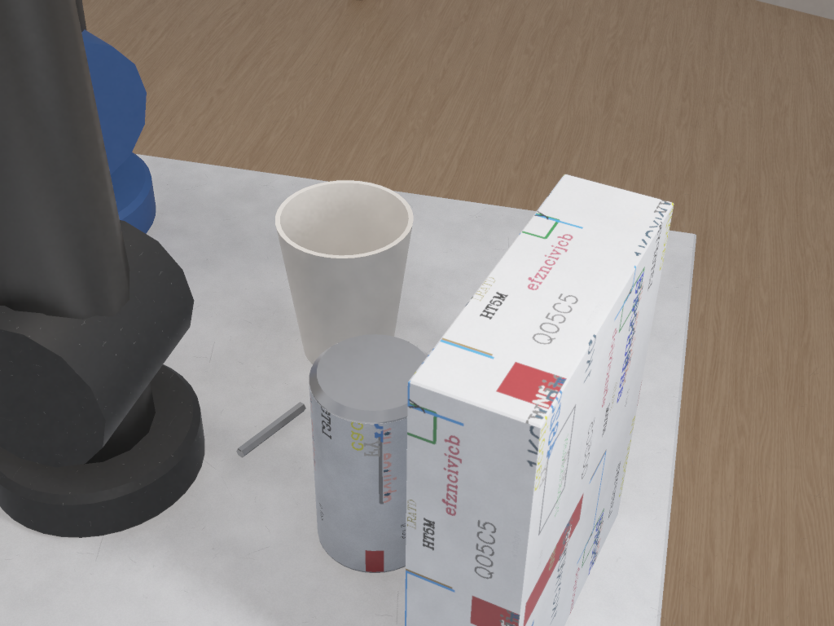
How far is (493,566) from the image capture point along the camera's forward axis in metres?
0.489

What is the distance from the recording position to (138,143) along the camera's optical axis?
94.76 inches

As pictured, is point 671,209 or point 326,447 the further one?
point 326,447

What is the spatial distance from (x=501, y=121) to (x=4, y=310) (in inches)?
78.05

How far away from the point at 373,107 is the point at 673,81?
0.683 metres

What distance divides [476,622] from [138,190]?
0.488 meters

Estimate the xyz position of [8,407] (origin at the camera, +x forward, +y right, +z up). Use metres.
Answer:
(0.619, -0.215, -0.050)

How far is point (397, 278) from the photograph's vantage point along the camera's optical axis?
73.6cm

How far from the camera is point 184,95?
256.4 cm

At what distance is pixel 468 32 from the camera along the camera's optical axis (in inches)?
111.39

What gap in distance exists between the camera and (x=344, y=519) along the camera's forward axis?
0.622 metres

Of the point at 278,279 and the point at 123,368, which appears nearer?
the point at 123,368

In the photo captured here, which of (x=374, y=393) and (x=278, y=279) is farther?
(x=278, y=279)

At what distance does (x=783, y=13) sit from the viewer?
2.938 metres

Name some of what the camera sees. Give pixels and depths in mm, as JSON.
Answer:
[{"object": "cup", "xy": [344, 281], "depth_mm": 713}, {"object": "can", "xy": [362, 449], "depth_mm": 584}]

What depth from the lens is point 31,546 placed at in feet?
2.163

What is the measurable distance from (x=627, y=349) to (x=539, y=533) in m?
0.108

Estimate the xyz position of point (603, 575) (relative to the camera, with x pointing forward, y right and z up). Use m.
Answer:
(0.649, 0.103, -0.145)
